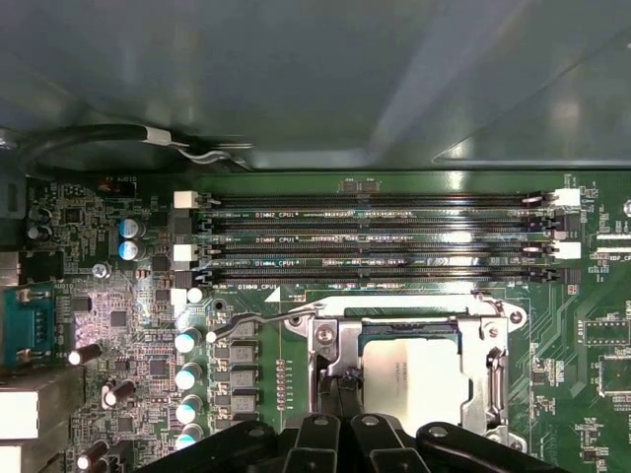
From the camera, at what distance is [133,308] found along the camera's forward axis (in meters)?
0.167

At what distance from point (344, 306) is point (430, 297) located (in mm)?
37

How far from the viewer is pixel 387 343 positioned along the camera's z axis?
6.30 inches

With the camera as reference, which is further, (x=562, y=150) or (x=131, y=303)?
(x=131, y=303)

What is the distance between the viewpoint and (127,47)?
72 mm

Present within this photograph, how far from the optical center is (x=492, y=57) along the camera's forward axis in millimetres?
73

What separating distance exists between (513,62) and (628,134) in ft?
0.242

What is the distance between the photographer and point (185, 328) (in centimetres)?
16.7

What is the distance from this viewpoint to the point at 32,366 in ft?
0.529

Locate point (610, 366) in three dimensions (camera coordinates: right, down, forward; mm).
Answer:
(130, 54, 169)

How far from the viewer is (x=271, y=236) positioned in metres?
0.166

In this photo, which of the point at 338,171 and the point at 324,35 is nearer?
the point at 324,35

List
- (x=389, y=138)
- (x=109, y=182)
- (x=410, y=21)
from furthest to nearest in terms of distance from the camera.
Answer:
(x=109, y=182)
(x=389, y=138)
(x=410, y=21)

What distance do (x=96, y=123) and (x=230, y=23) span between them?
0.222ft

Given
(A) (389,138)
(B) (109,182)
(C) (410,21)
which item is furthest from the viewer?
(B) (109,182)

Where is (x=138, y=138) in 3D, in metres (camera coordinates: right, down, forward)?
(-0.053, -0.031, 0.118)

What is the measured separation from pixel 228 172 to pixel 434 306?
0.105 m

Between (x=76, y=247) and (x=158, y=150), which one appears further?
(x=76, y=247)

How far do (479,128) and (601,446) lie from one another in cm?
15.5

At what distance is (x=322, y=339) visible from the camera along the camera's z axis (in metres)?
0.163

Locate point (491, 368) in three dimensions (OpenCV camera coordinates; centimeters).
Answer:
(7.4, 5.3, 16.2)

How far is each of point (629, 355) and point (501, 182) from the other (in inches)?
3.74

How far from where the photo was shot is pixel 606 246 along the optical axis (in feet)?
0.555
